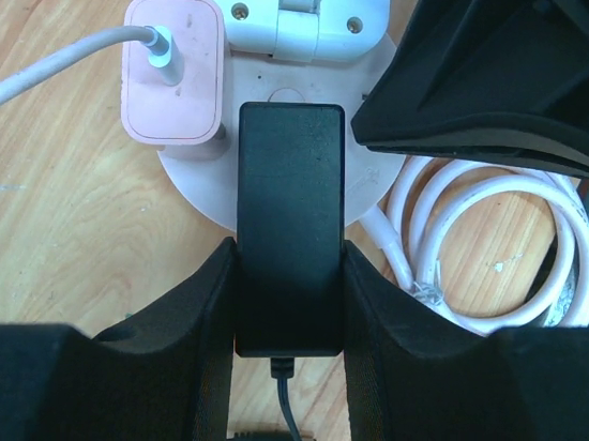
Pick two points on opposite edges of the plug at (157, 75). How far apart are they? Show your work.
Physical span ≈ 2.7 cm
Opposite edges: (122, 75), (223, 76)
Span in pixels = sqrt((223 - 122)^2 + (76 - 75)^2) = 101 px
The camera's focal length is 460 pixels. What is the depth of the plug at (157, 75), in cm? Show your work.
Depth = focal length * physical span / span in pixels = 460 * 2.7 / 101 = 12.3 cm
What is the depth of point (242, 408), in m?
0.196
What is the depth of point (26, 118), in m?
0.187
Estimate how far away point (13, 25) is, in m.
0.188
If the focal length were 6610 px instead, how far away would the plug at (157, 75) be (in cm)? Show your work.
Depth = focal length * physical span / span in pixels = 6610 * 2.7 / 101 = 176.7 cm
